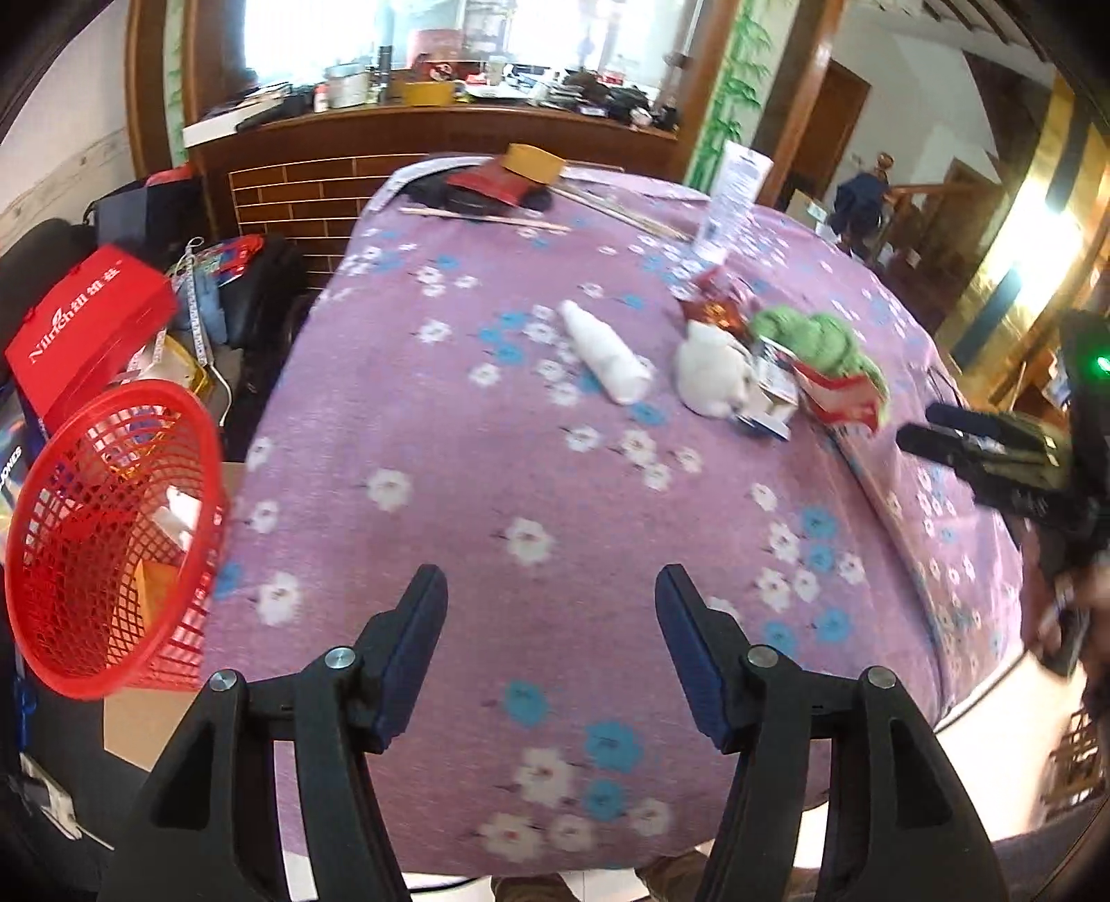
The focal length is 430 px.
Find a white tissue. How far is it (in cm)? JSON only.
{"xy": [626, 380], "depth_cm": 26.8}
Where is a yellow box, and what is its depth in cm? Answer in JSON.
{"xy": [526, 161], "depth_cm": 41.6}
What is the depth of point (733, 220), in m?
0.424
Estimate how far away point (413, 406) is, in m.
0.252
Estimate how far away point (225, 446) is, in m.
0.562
